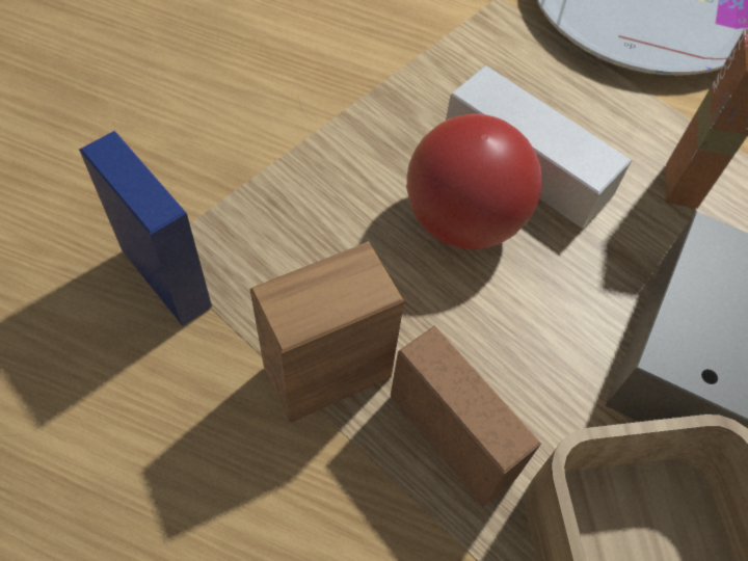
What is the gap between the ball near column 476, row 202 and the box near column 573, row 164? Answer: 0.6 centimetres
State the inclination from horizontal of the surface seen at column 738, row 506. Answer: 90 deg
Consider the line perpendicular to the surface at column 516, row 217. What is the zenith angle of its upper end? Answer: 77 deg
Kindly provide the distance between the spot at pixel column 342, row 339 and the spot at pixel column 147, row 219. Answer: 7.8 centimetres
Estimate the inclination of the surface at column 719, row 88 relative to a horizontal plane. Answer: 90 deg
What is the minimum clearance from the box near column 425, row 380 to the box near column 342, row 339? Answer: 0.6 centimetres
